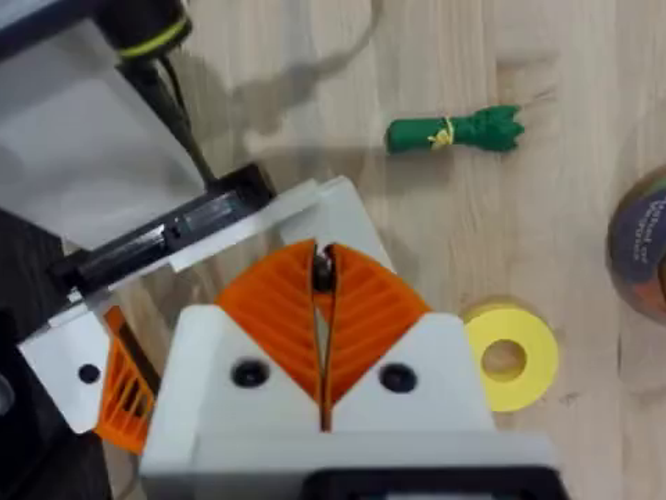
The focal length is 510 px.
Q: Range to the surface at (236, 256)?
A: 0.414 m
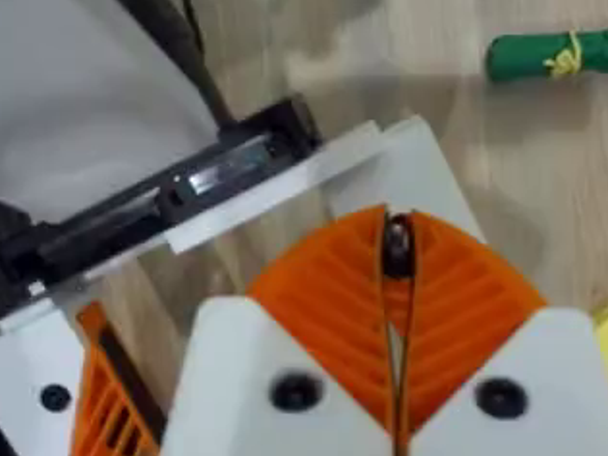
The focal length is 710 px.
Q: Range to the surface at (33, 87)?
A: 0.164 m
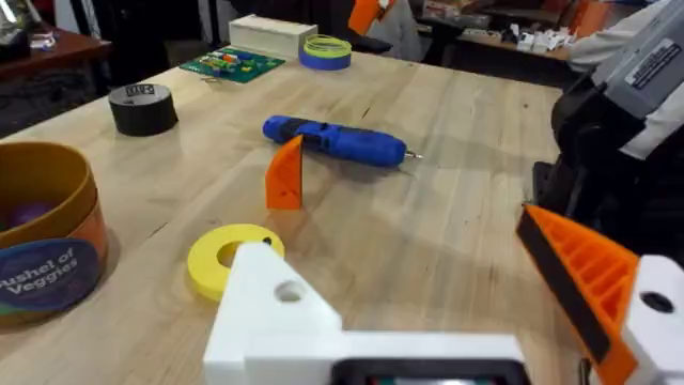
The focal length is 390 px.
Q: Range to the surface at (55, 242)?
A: 0.288 m
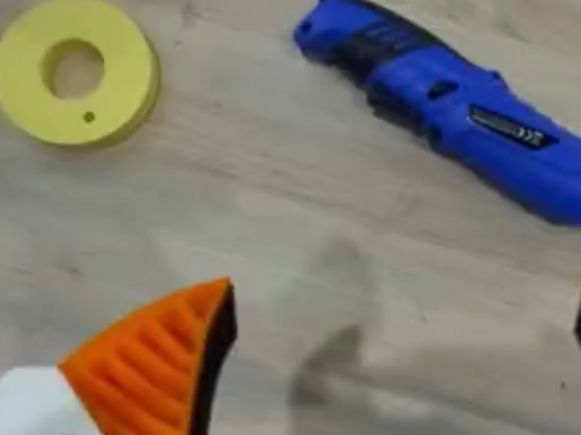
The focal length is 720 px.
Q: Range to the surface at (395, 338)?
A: 0.411 m
